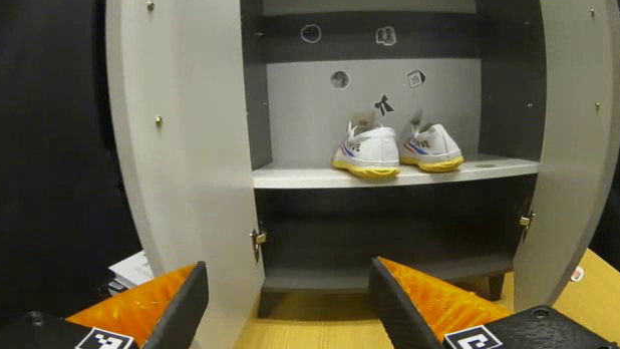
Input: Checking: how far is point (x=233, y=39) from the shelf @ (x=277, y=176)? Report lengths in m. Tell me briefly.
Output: The distance from point (x=233, y=39) to the shelf @ (x=277, y=176) is 0.232 m.
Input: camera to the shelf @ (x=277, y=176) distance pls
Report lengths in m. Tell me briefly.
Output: The depth of the shelf @ (x=277, y=176) is 0.479 m.
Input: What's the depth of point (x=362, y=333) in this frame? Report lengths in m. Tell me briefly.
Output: The z-distance from the camera to point (x=362, y=333) is 0.505 m.
